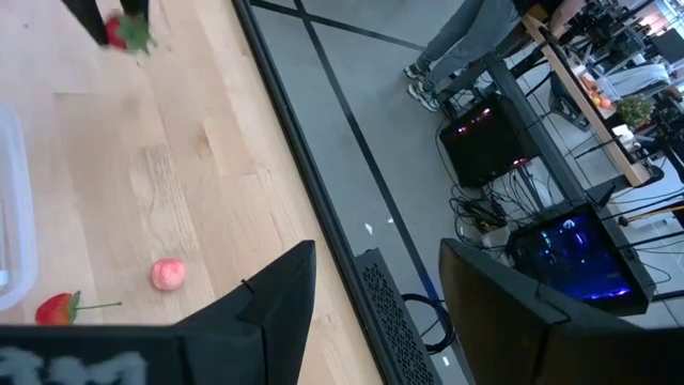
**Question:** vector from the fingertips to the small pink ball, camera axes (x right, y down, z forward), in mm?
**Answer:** (-170, 54, 205)

